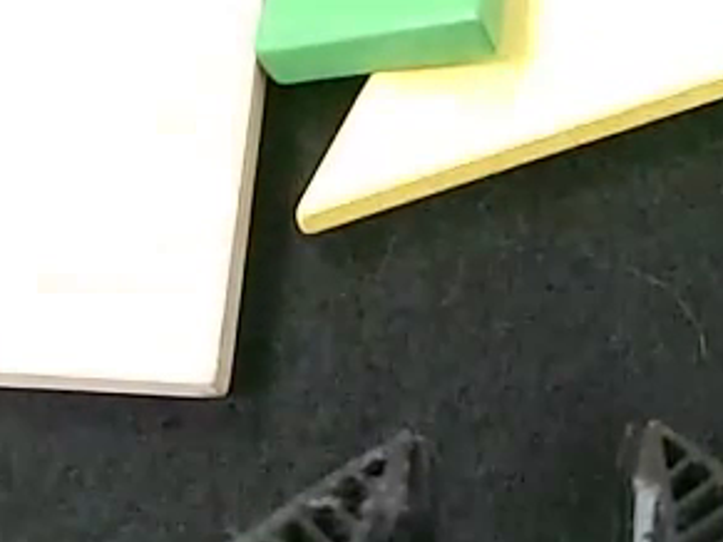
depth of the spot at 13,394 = 6.4 in
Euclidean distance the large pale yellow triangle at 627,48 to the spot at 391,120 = 1.5 in
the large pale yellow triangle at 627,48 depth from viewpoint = 6.8 in
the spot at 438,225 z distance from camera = 6.7 in
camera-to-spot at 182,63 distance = 6.9 in
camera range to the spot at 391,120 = 6.7 in
